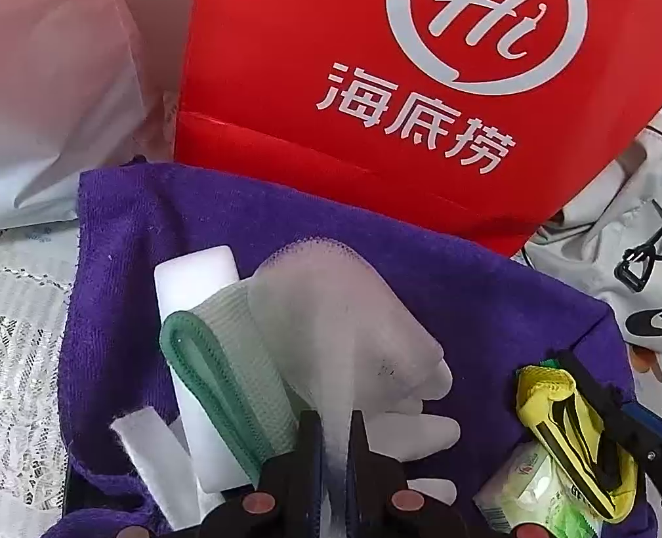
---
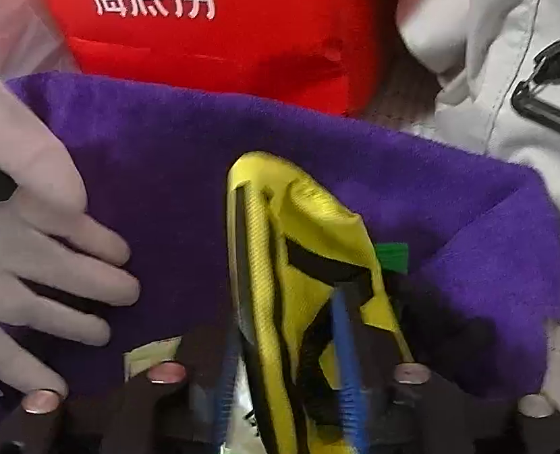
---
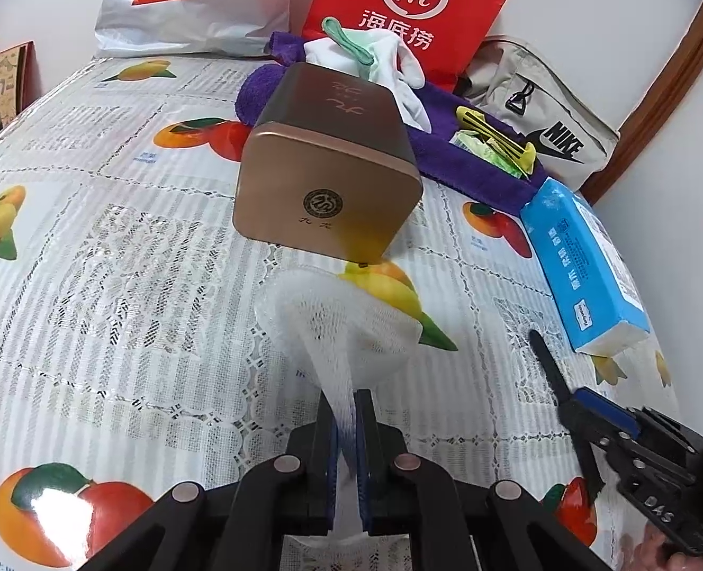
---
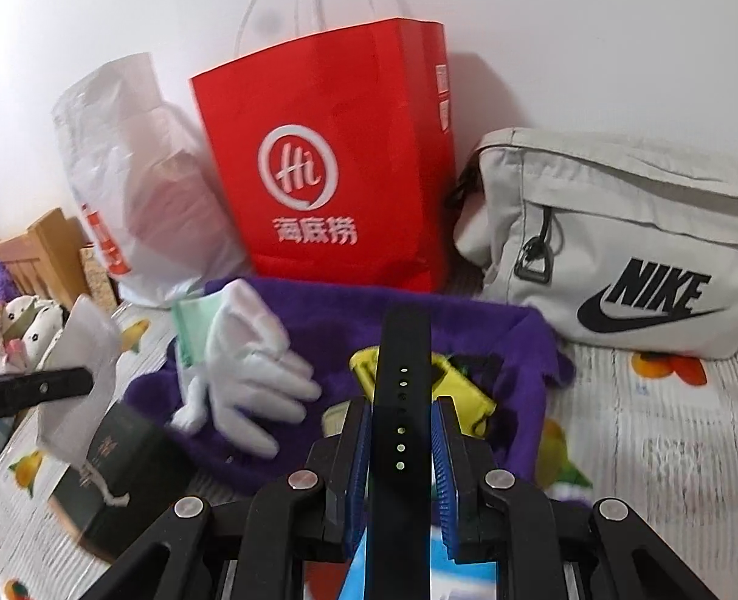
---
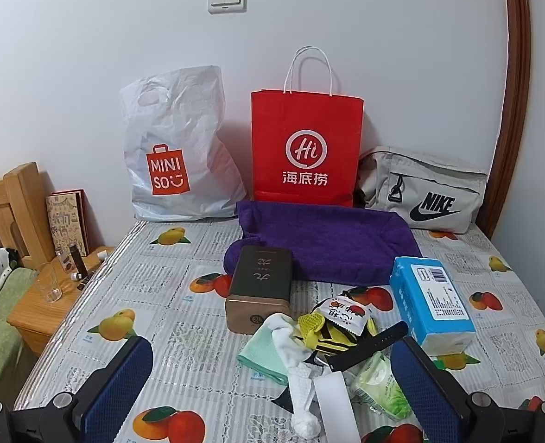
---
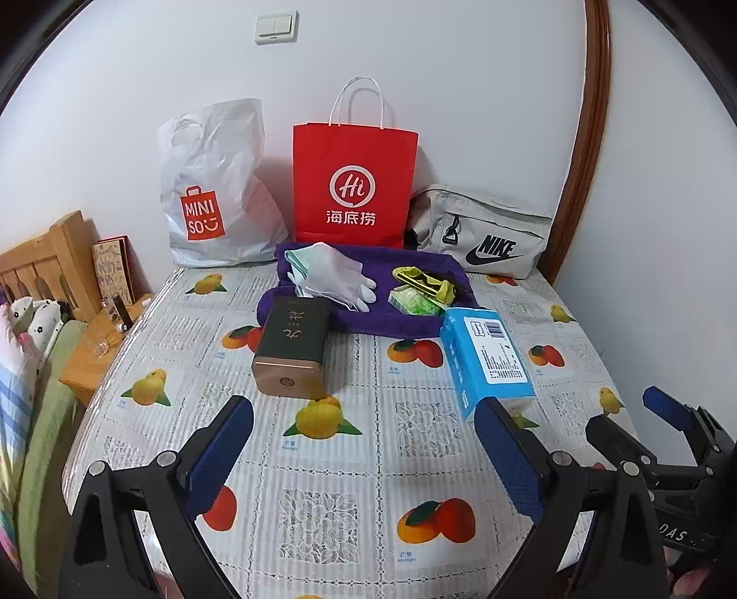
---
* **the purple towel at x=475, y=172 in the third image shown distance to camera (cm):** 26.0
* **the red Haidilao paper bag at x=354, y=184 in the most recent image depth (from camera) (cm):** 48.6
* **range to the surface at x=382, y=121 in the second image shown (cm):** 24.6
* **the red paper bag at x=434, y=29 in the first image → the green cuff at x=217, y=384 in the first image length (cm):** 15.2
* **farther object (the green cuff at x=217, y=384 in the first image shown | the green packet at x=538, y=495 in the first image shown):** green packet
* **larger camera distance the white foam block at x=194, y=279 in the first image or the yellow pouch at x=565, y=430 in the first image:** yellow pouch
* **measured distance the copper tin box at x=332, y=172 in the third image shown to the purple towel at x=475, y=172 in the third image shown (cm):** 18.1
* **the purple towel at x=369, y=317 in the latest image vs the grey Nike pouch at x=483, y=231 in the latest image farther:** grey Nike pouch
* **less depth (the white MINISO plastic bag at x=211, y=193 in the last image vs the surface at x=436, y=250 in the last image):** white MINISO plastic bag at x=211, y=193 in the last image
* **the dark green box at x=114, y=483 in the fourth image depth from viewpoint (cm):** 19.8
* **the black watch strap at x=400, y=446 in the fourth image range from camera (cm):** 11.0
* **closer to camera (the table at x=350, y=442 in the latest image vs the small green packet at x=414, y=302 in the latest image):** table
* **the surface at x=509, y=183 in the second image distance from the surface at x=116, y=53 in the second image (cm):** 24.6
